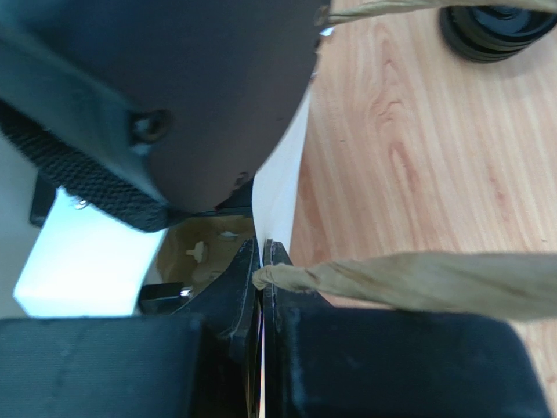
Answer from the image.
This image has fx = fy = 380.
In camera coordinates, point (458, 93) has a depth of 37 cm.
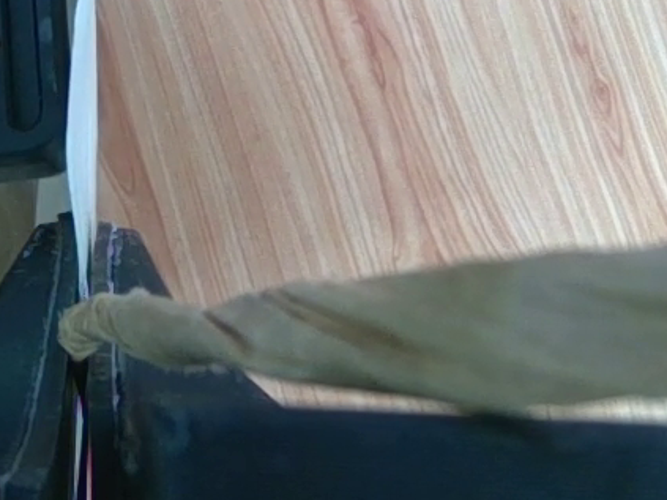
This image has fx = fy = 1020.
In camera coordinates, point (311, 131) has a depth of 38 cm.
